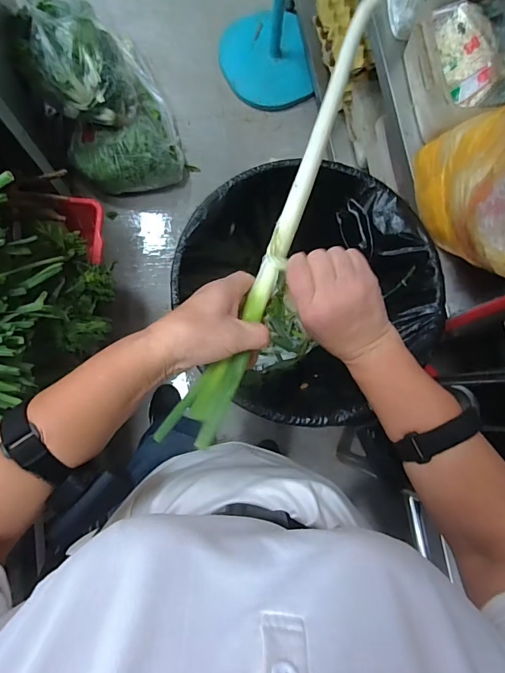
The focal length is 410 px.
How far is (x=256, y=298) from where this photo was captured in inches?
15.57

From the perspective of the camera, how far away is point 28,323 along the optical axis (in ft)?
1.913

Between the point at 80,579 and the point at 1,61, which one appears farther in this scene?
the point at 1,61

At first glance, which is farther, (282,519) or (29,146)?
(29,146)

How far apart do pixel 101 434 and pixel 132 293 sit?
4.055 ft

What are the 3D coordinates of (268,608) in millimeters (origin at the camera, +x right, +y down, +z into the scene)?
(8, 138, 208)

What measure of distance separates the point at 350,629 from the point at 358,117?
4.601ft

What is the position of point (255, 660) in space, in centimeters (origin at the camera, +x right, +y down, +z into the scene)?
(0.1, 14.3, 18.1)

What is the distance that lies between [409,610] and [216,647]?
0.316 feet

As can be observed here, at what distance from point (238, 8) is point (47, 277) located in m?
2.119

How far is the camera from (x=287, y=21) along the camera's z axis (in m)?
1.638

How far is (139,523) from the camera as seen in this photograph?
24.0 cm

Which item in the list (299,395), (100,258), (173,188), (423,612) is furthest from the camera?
(173,188)

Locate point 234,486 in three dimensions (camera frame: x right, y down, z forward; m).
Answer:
(-0.017, 0.141, 0.386)

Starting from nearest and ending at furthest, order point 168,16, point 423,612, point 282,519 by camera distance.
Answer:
point 423,612 < point 282,519 < point 168,16

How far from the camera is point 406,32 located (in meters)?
0.952

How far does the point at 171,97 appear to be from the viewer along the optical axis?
1.758 metres

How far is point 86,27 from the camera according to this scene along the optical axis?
1.228 metres

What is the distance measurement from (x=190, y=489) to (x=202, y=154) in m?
1.468

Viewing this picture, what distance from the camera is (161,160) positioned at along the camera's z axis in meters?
1.412

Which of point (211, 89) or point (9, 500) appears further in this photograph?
point (211, 89)

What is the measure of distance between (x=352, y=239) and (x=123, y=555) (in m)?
0.734

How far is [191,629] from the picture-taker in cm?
19.4
